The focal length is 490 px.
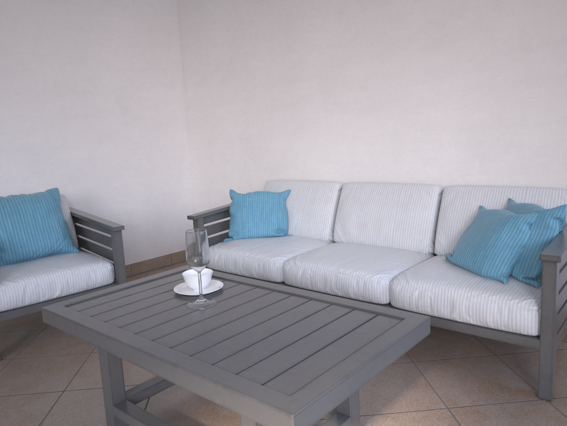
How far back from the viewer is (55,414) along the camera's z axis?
2022 mm

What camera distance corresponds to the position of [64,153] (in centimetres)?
356

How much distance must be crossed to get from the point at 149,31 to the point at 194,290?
2.79 m

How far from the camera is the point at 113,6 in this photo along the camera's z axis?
3773mm

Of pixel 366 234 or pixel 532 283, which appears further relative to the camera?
pixel 366 234

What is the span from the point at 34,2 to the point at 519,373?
3.65 meters

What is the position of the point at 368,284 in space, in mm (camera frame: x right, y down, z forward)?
(414, 348, 2399)

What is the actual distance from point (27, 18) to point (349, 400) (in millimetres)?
3195

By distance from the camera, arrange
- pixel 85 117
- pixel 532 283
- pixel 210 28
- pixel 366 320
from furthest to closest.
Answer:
pixel 210 28 → pixel 85 117 → pixel 532 283 → pixel 366 320

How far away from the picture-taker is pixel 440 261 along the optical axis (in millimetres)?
2476

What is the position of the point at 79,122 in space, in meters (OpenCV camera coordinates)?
(-1.50, -0.66, 3.63)

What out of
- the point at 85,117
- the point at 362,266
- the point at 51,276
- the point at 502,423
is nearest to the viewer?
the point at 502,423

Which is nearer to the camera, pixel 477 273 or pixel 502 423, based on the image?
pixel 502 423

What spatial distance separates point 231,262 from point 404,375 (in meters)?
1.27

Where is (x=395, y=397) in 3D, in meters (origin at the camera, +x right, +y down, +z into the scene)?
(0.46, 0.76, 2.02)

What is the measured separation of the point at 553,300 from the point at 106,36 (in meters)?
3.46

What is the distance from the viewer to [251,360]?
54.1 inches

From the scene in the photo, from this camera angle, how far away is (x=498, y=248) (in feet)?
7.07

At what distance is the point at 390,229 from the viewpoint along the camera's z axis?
2848 millimetres

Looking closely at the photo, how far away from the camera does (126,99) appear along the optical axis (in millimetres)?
3903

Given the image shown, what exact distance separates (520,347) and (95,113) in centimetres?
322

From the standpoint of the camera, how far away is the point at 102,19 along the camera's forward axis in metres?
3.71

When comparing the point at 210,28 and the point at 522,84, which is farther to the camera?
the point at 210,28
